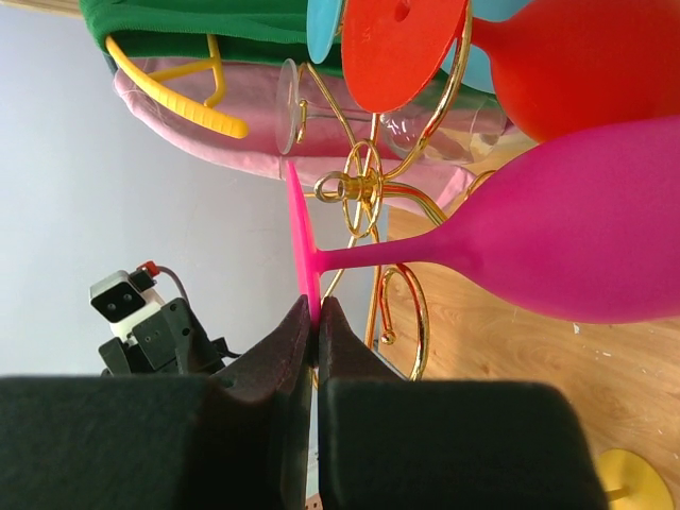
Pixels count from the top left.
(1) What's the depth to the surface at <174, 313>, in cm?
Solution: about 41.5 cm
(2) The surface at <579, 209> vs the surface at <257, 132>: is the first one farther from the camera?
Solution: no
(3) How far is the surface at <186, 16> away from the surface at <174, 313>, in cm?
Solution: about 26.8 cm
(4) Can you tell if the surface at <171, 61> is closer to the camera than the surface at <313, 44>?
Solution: no
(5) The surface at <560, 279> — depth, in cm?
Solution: about 13.1 cm
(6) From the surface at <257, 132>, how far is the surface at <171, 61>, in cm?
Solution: about 8.1 cm
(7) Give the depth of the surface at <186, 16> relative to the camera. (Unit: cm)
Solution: about 28.1 cm
